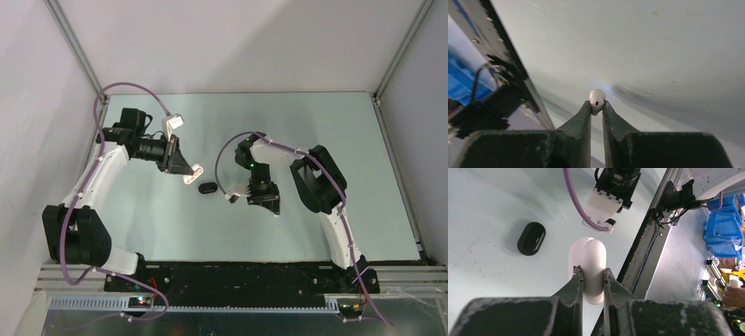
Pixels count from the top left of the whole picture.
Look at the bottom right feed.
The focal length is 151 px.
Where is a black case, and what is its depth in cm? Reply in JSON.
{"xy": [531, 238], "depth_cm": 27.8}
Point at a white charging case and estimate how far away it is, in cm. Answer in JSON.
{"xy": [588, 252], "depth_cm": 13.4}
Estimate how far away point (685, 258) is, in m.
0.66
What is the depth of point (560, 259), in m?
0.33
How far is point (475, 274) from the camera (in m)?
0.25
